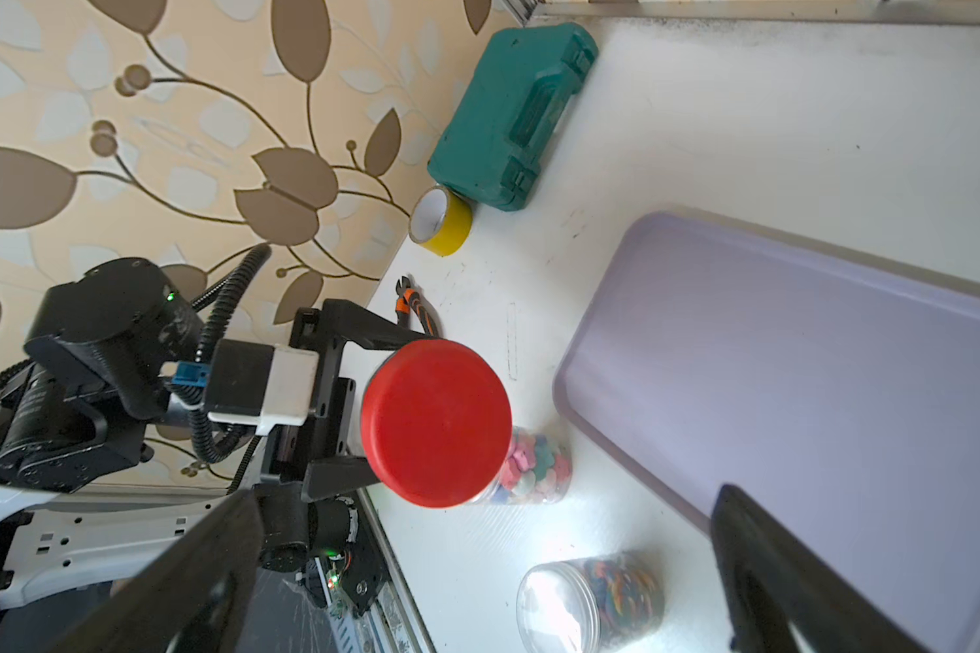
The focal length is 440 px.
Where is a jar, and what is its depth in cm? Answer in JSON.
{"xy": [591, 602], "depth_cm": 28.1}
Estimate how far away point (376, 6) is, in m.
0.663
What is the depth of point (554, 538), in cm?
41.8
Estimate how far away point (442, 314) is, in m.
0.629
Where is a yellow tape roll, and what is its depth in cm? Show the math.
Position in the image: (444, 213)
Endpoints: (426, 247), (455, 194)
Size in the image = √((455 − 426)² + (247 − 194)²) = 60 px
Actual size ≈ 8.3 cm
Depth = focal length × actual size / size in the image = 440 × 8.3 / 60 = 60.9 cm
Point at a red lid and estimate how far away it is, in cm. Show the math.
Position in the image: (435, 398)
Endpoints: (380, 368), (492, 480)
Size in the image = √((492 − 380)² + (480 − 368)²) = 158 px
Actual size ≈ 7.0 cm
Depth = focal length × actual size / size in the image = 440 × 7.0 / 158 = 19.5 cm
